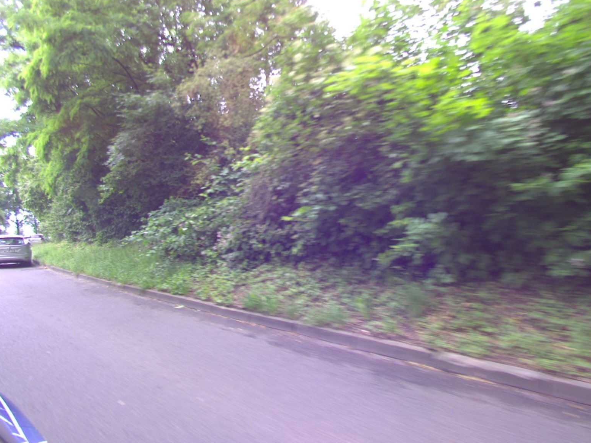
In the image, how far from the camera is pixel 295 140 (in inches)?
279

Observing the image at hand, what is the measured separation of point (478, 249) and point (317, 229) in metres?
2.82

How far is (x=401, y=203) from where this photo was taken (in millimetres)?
5719

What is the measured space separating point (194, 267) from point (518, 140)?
7052mm

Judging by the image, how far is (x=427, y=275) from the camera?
5.46 m

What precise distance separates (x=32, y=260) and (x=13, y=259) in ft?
2.55

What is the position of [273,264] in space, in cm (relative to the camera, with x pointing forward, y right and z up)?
(787, -46, -86)

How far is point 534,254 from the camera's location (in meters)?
4.79

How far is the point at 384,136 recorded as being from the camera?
21.5 feet

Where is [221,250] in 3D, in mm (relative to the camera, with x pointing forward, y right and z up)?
(8801, -1690, -651)

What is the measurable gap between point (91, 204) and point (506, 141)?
17.1 m

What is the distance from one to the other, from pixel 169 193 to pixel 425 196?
9.73 metres

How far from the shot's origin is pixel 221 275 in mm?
8095

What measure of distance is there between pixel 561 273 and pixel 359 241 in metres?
3.14

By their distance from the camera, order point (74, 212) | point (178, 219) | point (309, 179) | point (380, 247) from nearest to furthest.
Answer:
1. point (380, 247)
2. point (309, 179)
3. point (178, 219)
4. point (74, 212)

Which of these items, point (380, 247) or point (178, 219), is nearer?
point (380, 247)

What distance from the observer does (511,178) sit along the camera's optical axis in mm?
4853

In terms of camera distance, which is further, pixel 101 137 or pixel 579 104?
pixel 101 137

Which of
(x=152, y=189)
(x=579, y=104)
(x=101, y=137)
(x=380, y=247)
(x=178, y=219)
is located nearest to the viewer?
(x=579, y=104)

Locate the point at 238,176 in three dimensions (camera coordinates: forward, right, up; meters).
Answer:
(10.05, -1.48, 1.16)

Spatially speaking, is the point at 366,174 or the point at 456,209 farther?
the point at 366,174

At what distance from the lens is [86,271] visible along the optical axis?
12.2 meters

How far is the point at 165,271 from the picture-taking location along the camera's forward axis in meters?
9.62
